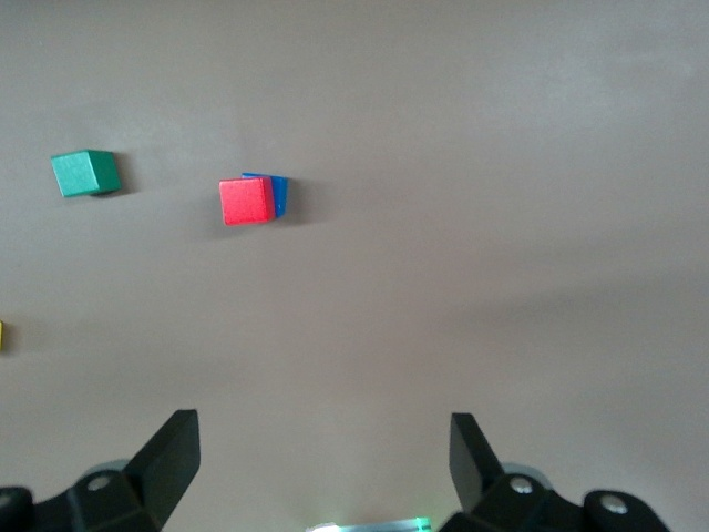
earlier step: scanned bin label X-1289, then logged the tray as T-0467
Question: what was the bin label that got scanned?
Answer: X-1289

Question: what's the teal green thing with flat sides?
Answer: it's a small green block lying on the grey surface.

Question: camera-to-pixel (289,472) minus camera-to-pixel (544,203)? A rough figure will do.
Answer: 9 cm, approximately.

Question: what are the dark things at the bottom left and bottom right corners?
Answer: black gripper fingers

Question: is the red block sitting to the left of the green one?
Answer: no, it's to the right of it

